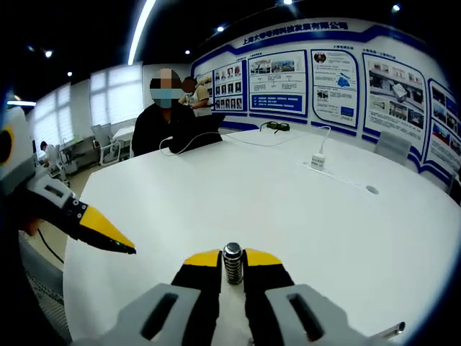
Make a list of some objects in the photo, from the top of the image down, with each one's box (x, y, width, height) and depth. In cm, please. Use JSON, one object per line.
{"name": "black laptop", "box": [169, 115, 56, 39], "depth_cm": 57.0}
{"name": "black eyeglasses", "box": [259, 121, 31, 12], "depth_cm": 93.7}
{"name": "white power adapter", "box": [311, 126, 20, 44], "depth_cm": 34.6}
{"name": "silver metal tube", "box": [223, 242, 20, 43], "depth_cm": 10.1}

